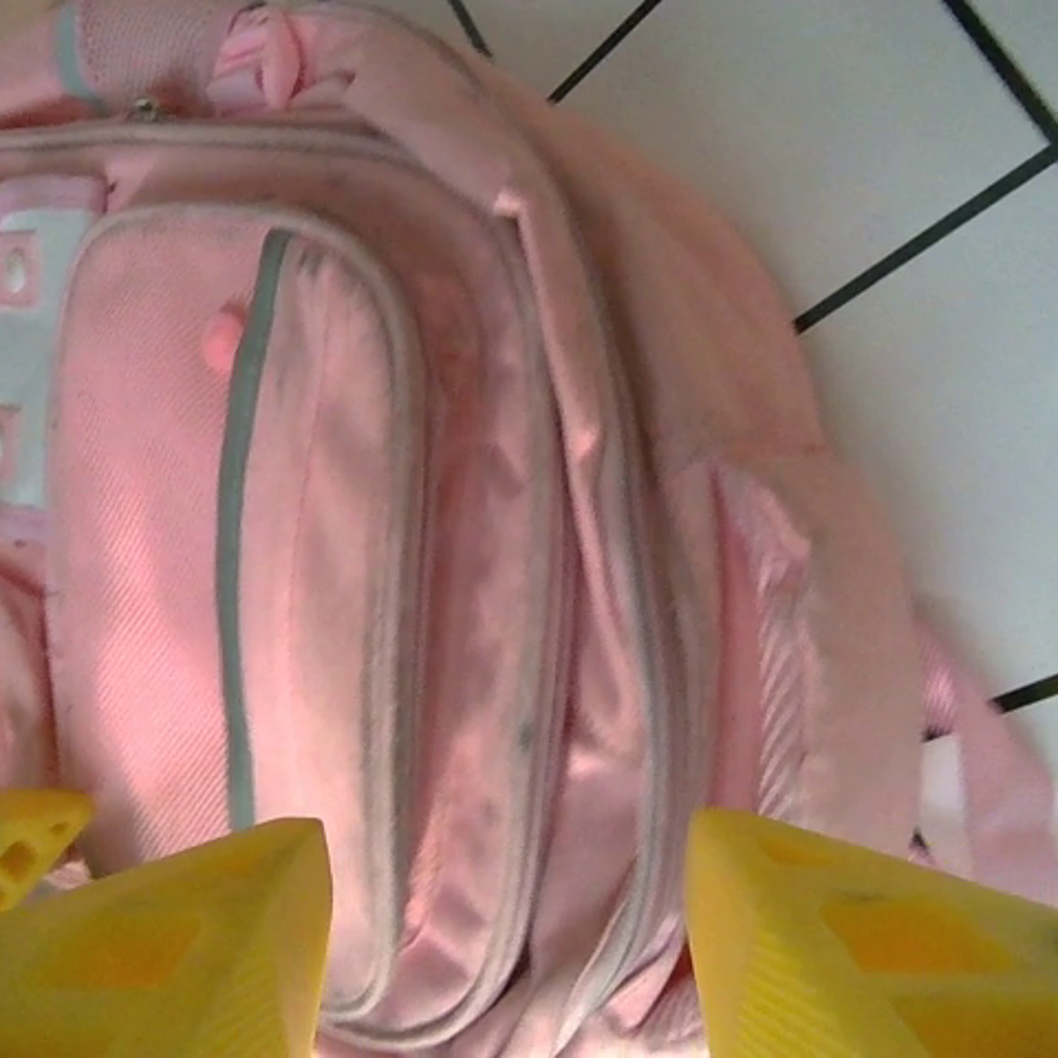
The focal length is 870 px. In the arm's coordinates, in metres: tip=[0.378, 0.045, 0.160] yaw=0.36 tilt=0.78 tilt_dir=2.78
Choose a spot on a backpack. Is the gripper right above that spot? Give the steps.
Backpack: at (331, 439)
Going straight down, the gripper lands at: (797, 717)
Offset right in the picture ≈ -0.092 m
Offset up in the picture ≈ 0.060 m
Picture right, in the arm's axes = (cos(yaw), sin(yaw)) = (cos(0.36), sin(0.36)) = (0.936, 0.352)
Picture up, in the arm's axes = (-sin(yaw), cos(yaw)) = (-0.352, 0.936)
Move = offset right × picture right + offset up × picture up = -0.092 × (0.936, 0.352) + 0.060 × (-0.352, 0.936) = (-0.107, 0.024) m
New position = tip + move = (0.378, 0.045) + (-0.107, 0.024) = (0.271, 0.069) m
Length of the move = √((-0.107)² + 0.024²) = 0.110 m
Lined up (within 0.02 m)? 0.110 ≥ 0.02, so no
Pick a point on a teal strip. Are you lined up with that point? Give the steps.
Teal strip: at (247, 373)
Going straight down, the gripper lands at: (797, 717)
Offset right in the picture ≈ -0.117 m
Offset up in the picture ≈ 0.078 m
Picture right, in the arm's axes = (cos(yaw), sin(yaw)) = (cos(0.36), sin(0.36)) = (0.936, 0.352)
Picture up, in the arm's axes = (-sin(yaw), cos(yaw)) = (-0.352, 0.936)
Move = offset right × picture right + offset up × picture up = -0.117 × (0.936, 0.352) + 0.078 × (-0.352, 0.936) = (-0.137, 0.032) m
New position = tip + move = (0.378, 0.045) + (-0.137, 0.032) = (0.241, 0.077) m
Length of the move = √((-0.137)² + 0.032²) = 0.141 m
Lined up (within 0.02 m)? 0.141 ≥ 0.02, so no
